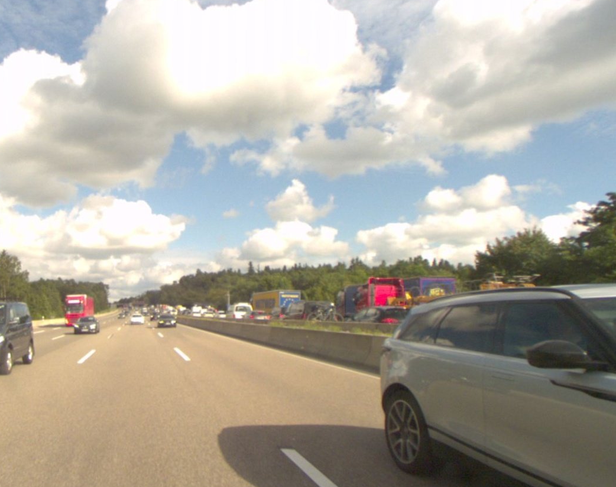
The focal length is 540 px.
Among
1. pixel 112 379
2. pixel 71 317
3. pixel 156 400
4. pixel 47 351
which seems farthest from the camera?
pixel 71 317

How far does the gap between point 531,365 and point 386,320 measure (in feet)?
4.67

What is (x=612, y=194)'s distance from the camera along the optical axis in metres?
52.0

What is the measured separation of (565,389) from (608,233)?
52807 mm

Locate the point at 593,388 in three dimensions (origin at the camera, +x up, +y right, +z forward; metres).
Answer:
(-1.07, 1.88, 4.52)

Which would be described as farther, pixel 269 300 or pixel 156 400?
pixel 269 300

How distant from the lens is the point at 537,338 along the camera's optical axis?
6.30 metres

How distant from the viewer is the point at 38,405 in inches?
339

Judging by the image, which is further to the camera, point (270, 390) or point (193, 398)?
point (270, 390)

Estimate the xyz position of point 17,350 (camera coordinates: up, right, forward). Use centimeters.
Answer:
(-283, -791, 1302)

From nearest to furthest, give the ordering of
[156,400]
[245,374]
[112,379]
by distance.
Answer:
[156,400]
[112,379]
[245,374]

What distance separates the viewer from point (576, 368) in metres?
5.23

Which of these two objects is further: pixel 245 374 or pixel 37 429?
pixel 245 374

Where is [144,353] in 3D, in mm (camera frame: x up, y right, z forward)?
(-4329, -6551, 20453)

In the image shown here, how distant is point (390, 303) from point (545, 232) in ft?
95.9

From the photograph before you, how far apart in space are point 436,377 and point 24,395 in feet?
27.6

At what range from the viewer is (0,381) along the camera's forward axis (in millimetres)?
11648

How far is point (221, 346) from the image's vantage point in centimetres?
2395

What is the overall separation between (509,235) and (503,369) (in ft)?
190

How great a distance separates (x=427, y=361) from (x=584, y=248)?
162 ft

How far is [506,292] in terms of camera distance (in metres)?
28.2

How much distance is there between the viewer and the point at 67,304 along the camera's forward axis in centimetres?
6159

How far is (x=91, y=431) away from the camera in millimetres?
6824
